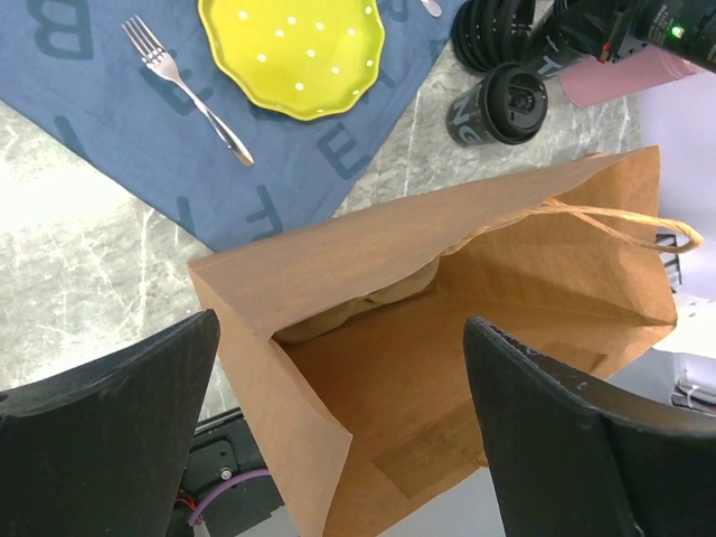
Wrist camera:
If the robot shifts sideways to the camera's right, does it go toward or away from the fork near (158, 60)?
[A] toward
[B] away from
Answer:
B
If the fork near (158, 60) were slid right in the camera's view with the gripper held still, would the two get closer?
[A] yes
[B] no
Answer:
A
